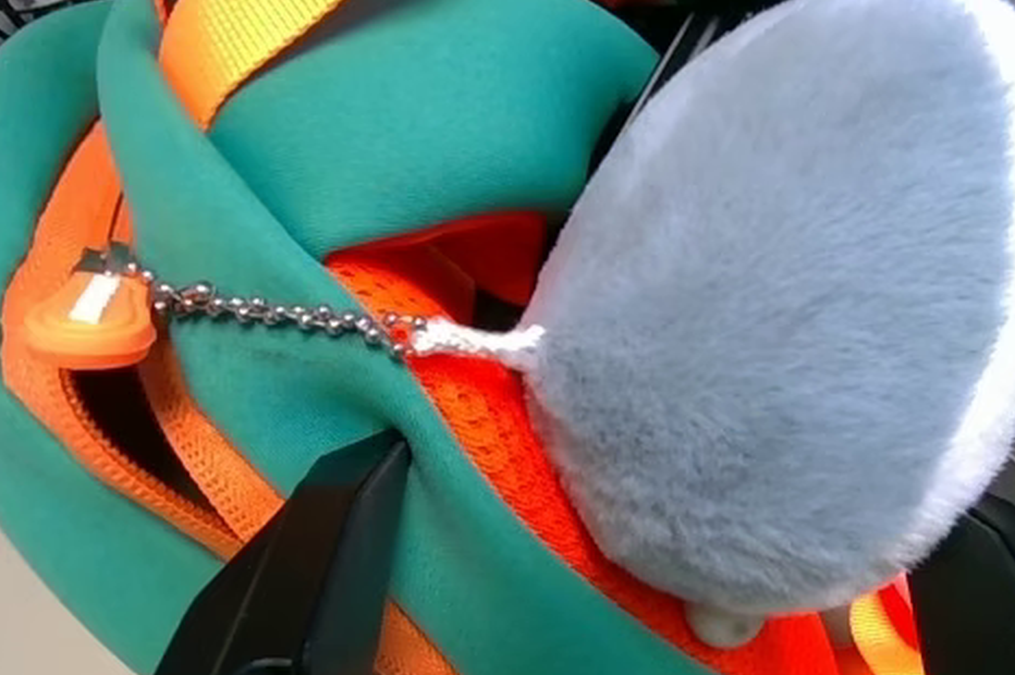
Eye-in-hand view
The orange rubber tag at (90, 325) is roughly 0.016 m across.
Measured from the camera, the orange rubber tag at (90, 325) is 0.111 m away.
